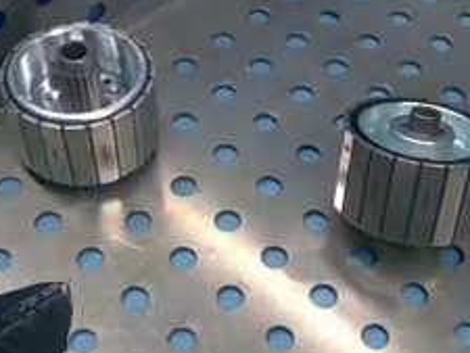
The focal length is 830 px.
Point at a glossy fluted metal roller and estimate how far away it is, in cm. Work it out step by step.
Location: (76, 80)
Opposite edges: (72, 23), (84, 184)
Apparent size = √((84 − 72)² + (184 − 23)²) = 161 px
Real size ≈ 4.3 cm
Distance from the camera = focal length × real size / apparent size = 830 × 4.3 / 161 = 22.2 cm
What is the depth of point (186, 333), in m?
0.199
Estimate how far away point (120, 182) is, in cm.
22.2
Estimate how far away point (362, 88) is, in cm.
25.3
